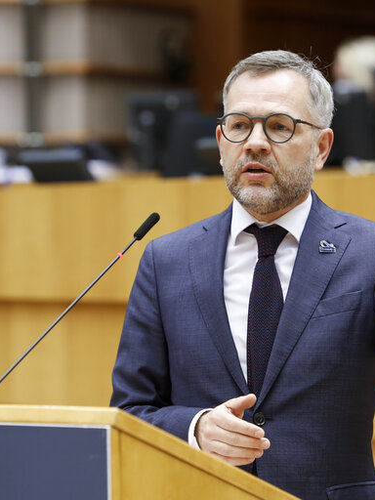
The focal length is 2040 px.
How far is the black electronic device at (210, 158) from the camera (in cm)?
707.0
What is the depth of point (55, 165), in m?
7.67
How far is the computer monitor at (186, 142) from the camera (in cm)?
859.4
